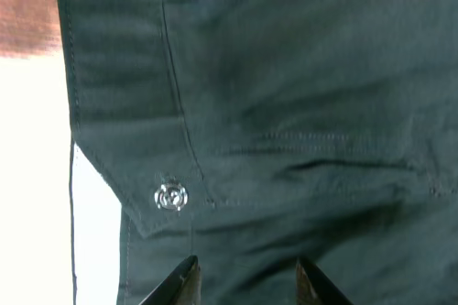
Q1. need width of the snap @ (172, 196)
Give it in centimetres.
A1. Roughly 1.8 cm.

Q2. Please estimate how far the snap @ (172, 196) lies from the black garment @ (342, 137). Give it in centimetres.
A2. Roughly 10.6 cm.

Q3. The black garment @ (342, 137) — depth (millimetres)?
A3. It's 183 mm away.

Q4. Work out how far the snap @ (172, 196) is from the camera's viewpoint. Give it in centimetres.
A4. It's roughly 16.1 cm from the lens.

